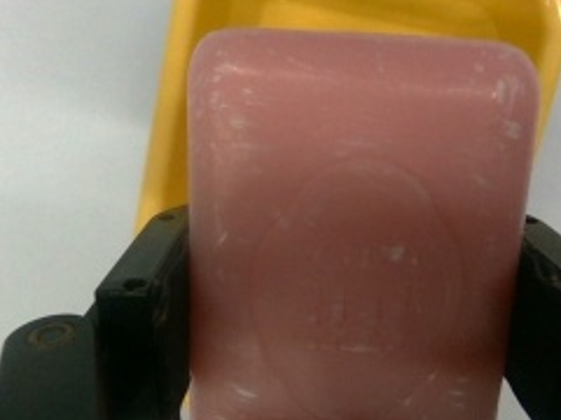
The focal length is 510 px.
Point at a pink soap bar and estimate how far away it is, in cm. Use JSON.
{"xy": [363, 131], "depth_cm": 6.2}
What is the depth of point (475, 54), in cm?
6.4
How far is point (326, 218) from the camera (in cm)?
6.5
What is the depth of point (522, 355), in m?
0.073
